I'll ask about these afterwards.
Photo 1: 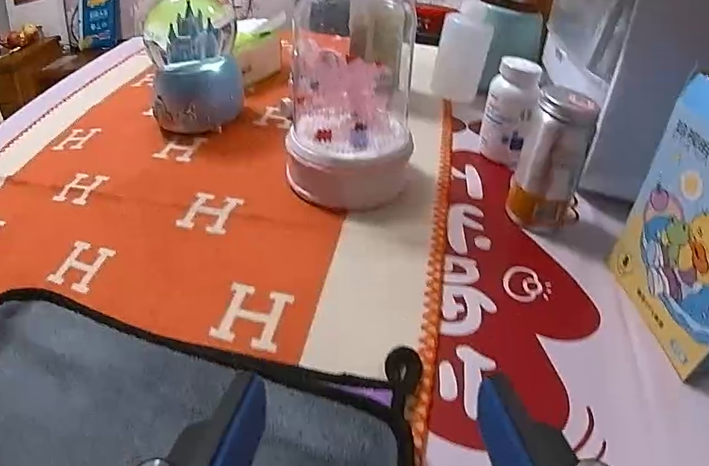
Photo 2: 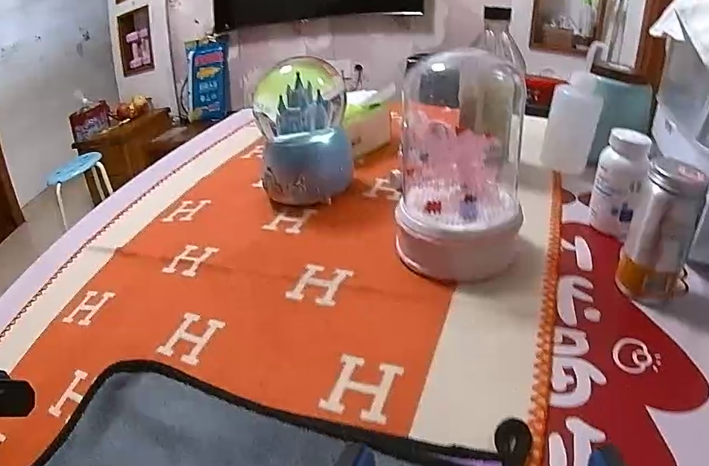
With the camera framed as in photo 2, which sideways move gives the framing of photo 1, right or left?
right
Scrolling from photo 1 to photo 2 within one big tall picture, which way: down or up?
up
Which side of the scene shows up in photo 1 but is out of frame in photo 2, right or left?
right
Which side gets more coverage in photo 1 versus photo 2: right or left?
right
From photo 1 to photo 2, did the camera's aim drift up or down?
up
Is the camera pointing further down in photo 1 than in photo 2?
yes
